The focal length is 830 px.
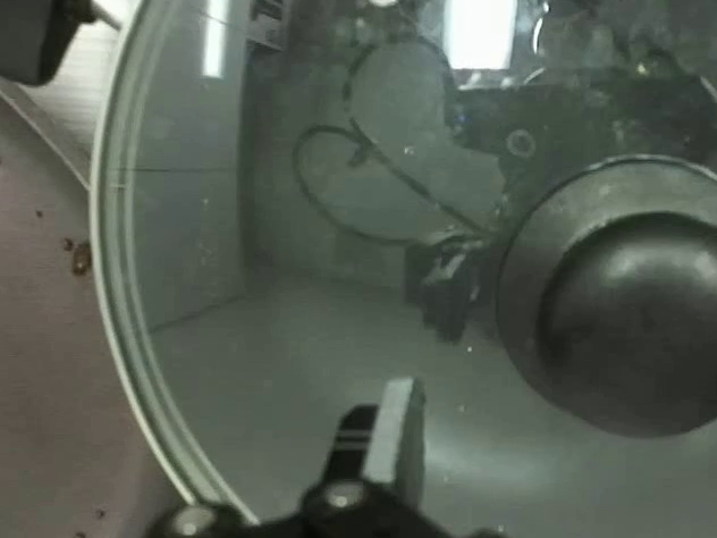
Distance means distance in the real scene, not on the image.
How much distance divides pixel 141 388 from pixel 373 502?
12.3 centimetres

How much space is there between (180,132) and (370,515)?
130 mm

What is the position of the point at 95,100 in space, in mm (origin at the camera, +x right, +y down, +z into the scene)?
(-93, -60, 325)

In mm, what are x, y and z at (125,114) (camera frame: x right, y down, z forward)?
(-54, -36, 210)

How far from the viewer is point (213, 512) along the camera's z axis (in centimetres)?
11.1

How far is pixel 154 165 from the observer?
21.5cm

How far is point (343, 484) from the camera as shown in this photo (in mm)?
117

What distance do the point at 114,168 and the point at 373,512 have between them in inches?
5.13

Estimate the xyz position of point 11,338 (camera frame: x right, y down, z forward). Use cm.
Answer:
(-13.2, 2.8, 34.7)

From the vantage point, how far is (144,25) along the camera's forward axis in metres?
0.204

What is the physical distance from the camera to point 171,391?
22.5cm

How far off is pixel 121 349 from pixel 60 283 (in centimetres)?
13.2

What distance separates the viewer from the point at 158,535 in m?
0.109

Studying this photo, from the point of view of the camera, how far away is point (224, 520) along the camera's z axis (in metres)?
0.110

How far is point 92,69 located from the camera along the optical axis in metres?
0.323

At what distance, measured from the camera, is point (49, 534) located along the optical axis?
1.192 ft

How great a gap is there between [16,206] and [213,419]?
5.98 inches
